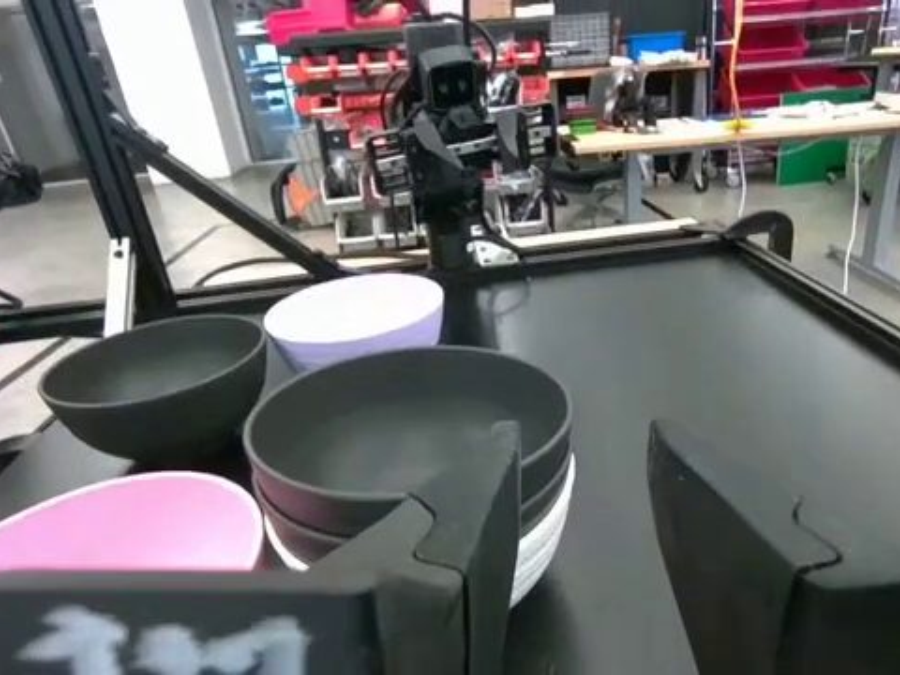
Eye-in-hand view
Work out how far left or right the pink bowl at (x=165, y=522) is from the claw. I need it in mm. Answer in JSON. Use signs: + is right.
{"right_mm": -198}
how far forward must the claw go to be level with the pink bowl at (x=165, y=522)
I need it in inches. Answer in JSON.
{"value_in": 6.5}
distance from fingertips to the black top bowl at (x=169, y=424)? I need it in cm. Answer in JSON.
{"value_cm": 38.1}
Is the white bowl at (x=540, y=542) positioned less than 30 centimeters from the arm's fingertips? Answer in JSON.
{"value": true}
